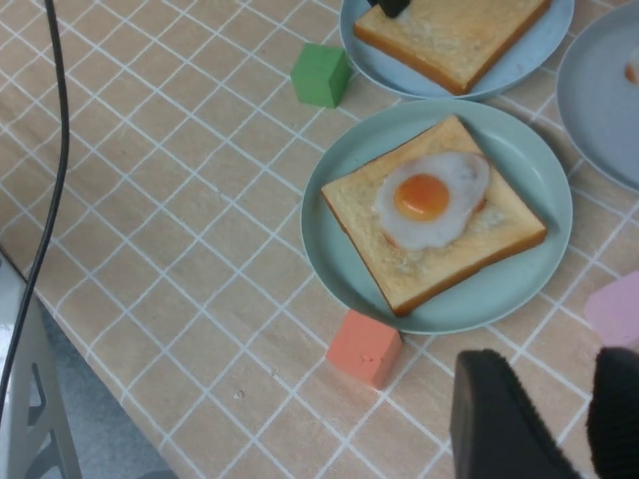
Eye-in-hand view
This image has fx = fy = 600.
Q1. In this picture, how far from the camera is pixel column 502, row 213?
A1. Approx. 41.5 cm

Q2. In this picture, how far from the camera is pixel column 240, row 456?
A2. Approx. 39.8 cm

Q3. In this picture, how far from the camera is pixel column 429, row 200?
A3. Approx. 42.4 cm

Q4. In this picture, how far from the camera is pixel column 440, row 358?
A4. Approx. 39.9 cm

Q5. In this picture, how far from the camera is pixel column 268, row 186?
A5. Approx. 48.6 cm

